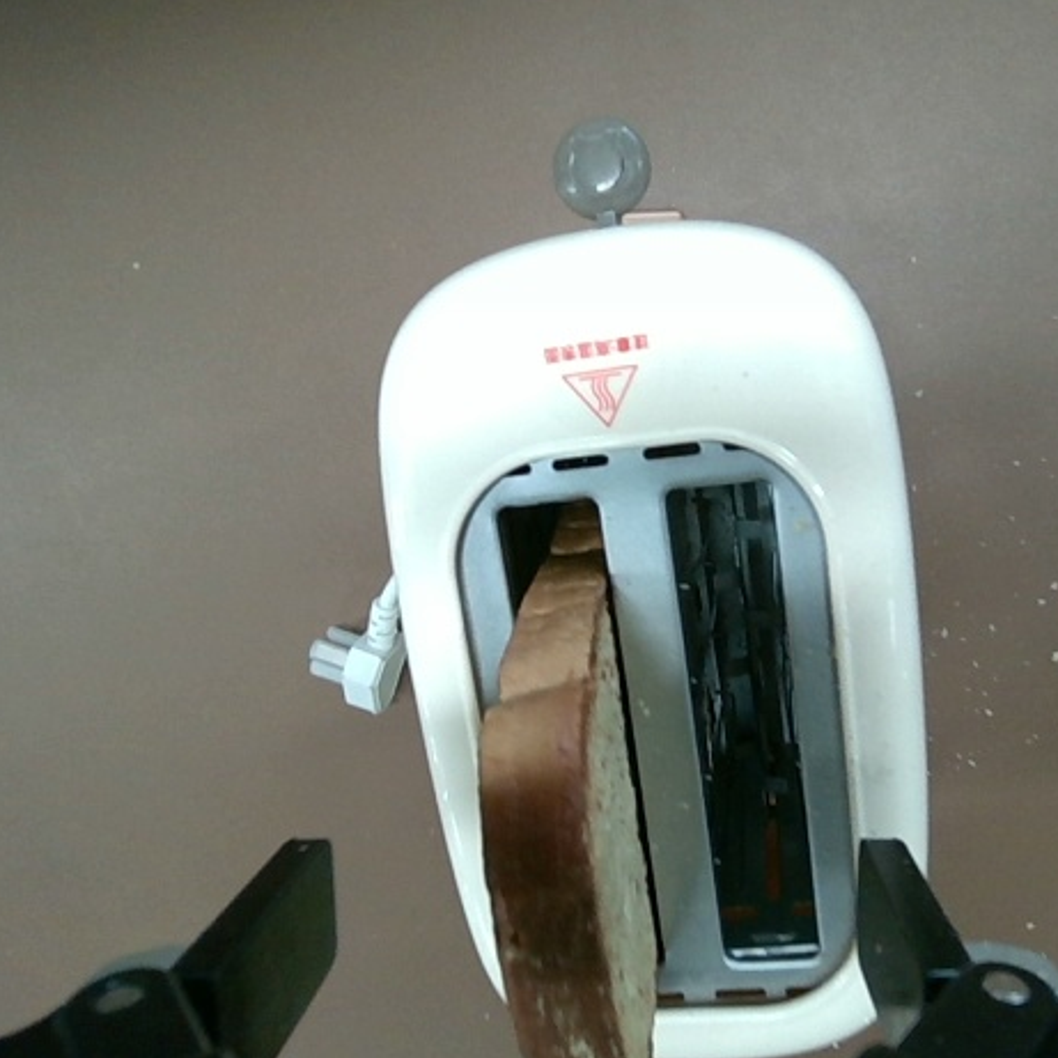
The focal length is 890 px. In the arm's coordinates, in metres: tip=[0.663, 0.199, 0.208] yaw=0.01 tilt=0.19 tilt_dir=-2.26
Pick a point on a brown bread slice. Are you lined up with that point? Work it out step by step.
Brown bread slice: pixel (574, 834)
Going straight down, the gripper lands at: (599, 858)
Error right in the picture ≈ -0.002 m
Error up in the picture ≈ 0.011 m
Picture right, in the arm's axes = (cos(yaw), sin(yaw)) = (cos(0.01), sin(0.01)) = (1.000, 0.010)
Picture up, in the arm's axes = (-sin(yaw), cos(yaw)) = (-0.010, 1.000)
Move = error right × picture right + error up × picture up = -0.002 × (1.000, 0.010) + 0.011 × (-0.010, 1.000) = (-0.002, 0.011) m
New position = tip + move = (0.663, 0.199) + (-0.002, 0.011) = (0.661, 0.210) m
Length of the move = √((-0.002)² + 0.011²) = 0.011 m
Lined up (within 0.02 m)? 0.011 < 0.02, so yes
